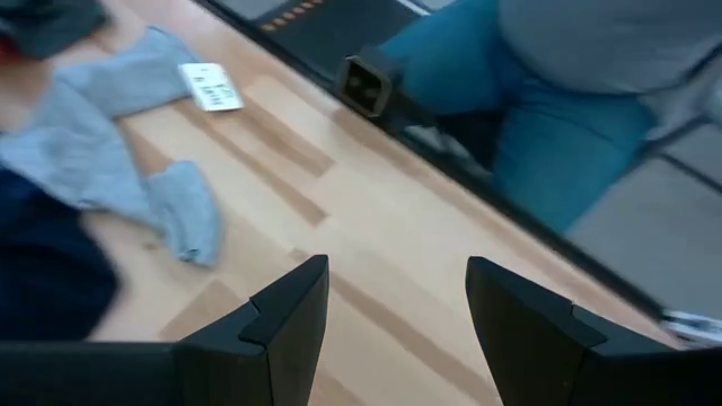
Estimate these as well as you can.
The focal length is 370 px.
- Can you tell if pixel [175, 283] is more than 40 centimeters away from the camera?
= No.
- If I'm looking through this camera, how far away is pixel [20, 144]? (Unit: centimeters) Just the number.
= 22.4
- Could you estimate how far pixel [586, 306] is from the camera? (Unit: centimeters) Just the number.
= 28.9
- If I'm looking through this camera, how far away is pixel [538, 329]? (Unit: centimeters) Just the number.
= 6.7
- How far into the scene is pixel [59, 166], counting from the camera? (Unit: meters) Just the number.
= 0.233
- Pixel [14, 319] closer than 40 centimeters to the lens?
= Yes.
